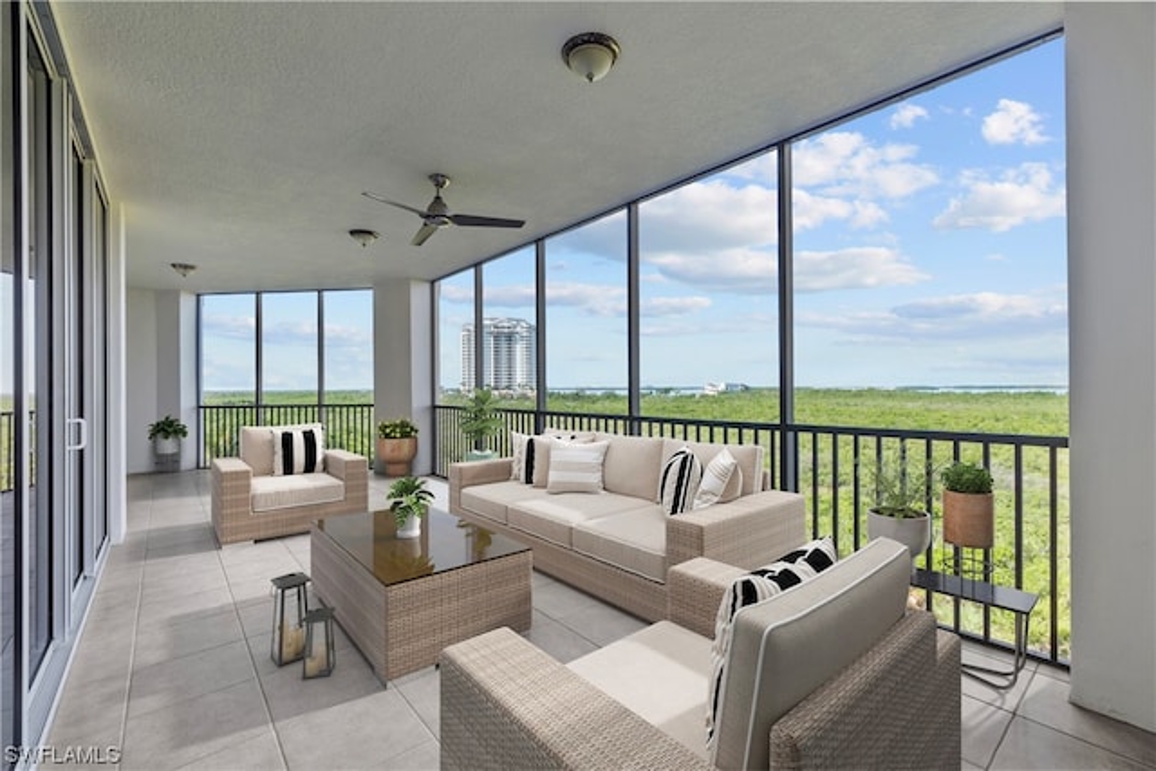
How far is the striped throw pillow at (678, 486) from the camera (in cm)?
293.9
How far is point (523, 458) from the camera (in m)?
4.08
